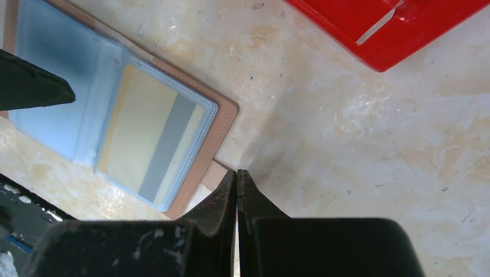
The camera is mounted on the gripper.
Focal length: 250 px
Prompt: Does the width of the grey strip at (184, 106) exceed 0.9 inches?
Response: No

